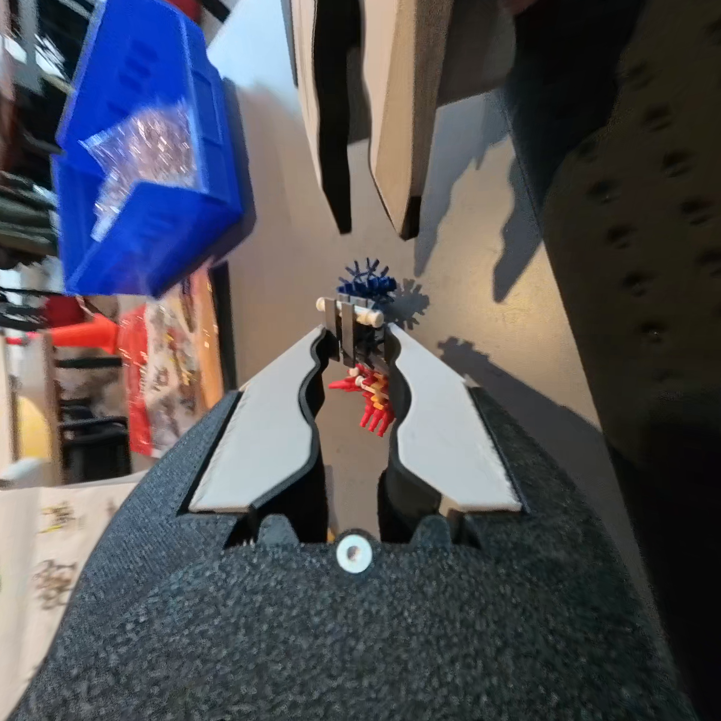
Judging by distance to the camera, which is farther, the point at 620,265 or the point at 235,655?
the point at 620,265

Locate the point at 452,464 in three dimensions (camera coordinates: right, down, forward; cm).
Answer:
(2.2, 2.4, 7.1)

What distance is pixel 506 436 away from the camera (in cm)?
7.8

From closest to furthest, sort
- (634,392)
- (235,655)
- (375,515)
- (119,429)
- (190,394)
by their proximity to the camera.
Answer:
(235,655) < (634,392) < (375,515) < (190,394) < (119,429)

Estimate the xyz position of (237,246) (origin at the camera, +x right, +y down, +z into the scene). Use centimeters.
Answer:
(-14.1, -13.1, 34.6)

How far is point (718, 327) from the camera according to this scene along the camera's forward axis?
0.118m

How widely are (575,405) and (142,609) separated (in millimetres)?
190

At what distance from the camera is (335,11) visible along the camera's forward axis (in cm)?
11.7

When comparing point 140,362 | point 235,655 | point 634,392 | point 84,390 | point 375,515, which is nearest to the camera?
point 235,655

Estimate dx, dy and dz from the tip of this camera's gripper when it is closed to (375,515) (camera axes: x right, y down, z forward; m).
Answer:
(0.012, 0.138, 0.089)

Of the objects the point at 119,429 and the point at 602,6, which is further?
the point at 119,429

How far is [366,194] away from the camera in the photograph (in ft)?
0.787

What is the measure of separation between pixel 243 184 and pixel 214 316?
0.495 ft

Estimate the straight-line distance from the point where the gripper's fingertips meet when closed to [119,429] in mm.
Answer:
1475

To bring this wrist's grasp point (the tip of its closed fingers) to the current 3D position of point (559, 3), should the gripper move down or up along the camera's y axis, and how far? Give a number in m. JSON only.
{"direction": "up", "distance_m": 0.157}

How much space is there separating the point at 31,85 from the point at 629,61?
240.8 centimetres

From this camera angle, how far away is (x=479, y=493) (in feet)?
0.212

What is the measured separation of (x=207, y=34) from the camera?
1.690 metres

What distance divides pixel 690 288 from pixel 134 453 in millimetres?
716

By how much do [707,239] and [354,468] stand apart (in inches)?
9.38

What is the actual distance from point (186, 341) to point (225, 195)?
0.196 metres

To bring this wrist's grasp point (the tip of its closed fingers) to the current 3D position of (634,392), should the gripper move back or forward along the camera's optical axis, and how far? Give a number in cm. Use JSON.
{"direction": "back", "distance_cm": 1.9}

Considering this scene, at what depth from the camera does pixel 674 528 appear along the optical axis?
126 mm

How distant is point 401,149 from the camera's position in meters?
0.100

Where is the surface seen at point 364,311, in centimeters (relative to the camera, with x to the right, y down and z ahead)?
(0.2, -1.9, 11.9)

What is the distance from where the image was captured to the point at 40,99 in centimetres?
155.9

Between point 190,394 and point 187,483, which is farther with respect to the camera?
point 190,394
